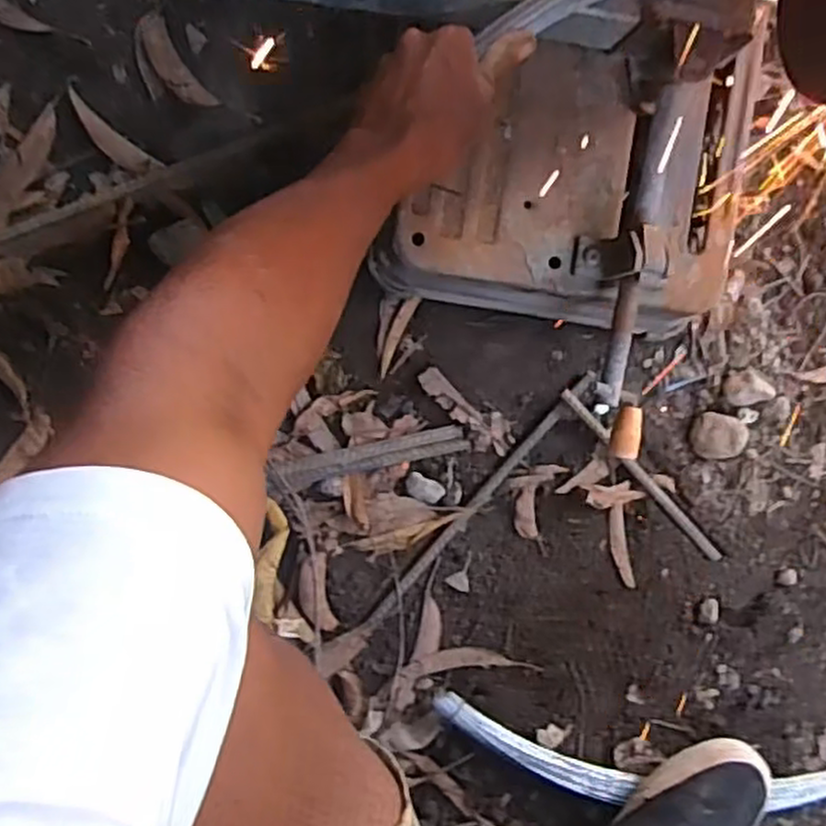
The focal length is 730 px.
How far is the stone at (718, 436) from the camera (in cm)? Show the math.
Endpoints: (688, 436), (749, 436)
Actual size ≈ 5.5 cm
Size in pixels = 749 - 688 = 61 px
Depth = focal length * actual size / size in pixels = 730 * 5.5 / 61 = 65.8 cm
